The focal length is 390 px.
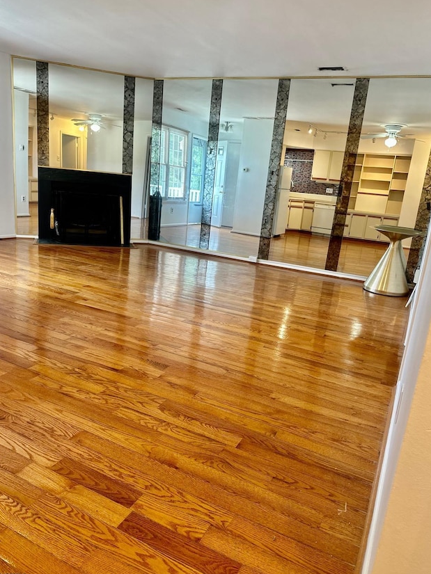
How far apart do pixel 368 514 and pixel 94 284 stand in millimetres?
3303

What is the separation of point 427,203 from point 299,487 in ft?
14.6

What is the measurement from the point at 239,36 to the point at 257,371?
3.47m

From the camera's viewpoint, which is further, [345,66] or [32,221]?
[32,221]

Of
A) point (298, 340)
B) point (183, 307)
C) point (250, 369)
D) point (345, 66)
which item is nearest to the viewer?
point (250, 369)

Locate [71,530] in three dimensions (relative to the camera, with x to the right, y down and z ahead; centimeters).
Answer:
(-46, 78, 126)

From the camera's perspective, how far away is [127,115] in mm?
6228

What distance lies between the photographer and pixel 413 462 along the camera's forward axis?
68 centimetres

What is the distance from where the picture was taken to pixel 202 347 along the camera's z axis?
2.74 m

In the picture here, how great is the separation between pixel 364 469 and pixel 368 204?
18.0 feet

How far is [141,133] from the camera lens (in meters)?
6.37

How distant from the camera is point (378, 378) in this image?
2.51m

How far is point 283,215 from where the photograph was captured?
6.52 meters

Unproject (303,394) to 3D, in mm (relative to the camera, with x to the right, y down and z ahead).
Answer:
(504, 615, 2226)

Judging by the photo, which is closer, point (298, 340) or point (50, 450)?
point (50, 450)

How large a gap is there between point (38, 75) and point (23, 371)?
17.1 feet

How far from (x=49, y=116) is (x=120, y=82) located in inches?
47.9

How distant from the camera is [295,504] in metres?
1.44

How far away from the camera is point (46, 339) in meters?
2.64

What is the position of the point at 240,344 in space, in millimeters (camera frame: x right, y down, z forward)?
(183, 421, 2845)

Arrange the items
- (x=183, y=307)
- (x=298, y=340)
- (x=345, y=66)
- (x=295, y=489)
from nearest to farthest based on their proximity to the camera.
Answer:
1. (x=295, y=489)
2. (x=298, y=340)
3. (x=183, y=307)
4. (x=345, y=66)

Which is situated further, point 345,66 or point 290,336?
point 345,66

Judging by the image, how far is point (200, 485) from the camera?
4.89 feet
